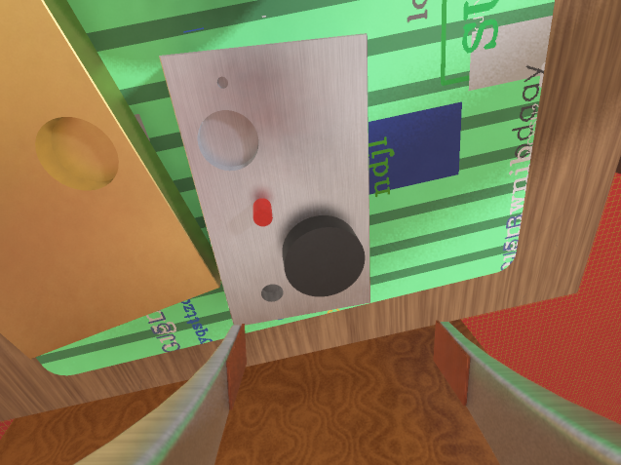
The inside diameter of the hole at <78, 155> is 35 millimetres.
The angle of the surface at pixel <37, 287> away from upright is 90°.
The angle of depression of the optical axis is 61°.
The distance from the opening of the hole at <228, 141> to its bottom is 8 millimetres.
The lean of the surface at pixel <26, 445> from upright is 0°.
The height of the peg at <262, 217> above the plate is 14 millimetres.
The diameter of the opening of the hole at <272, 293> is 13 millimetres.
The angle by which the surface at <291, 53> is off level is 0°.
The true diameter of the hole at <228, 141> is 28 millimetres.
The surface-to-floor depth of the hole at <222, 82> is 4 millimetres.
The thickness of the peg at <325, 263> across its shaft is 44 millimetres.
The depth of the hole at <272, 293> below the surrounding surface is 9 millimetres.
